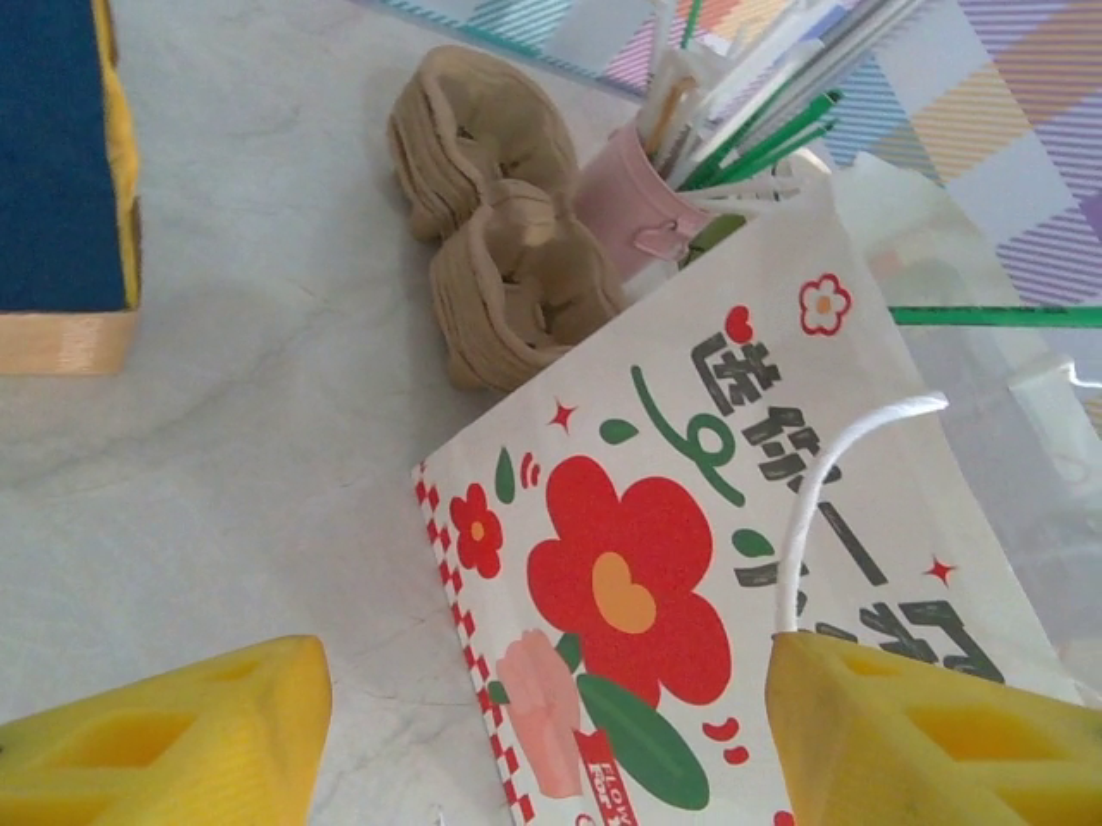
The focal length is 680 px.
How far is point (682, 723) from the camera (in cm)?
24.2
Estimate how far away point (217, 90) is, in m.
0.402
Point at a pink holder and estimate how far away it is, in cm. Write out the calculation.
Pixel: (625, 205)
Opposite edges: (592, 160), (677, 258)
Apparent size = √((677 - 592)² + (258 - 160)²) = 130 px
Actual size ≈ 9.4 cm
Distance from the camera = focal length · actual size / apparent size = 680 · 9.4 / 130 = 49.2 cm
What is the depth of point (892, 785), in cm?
6.2
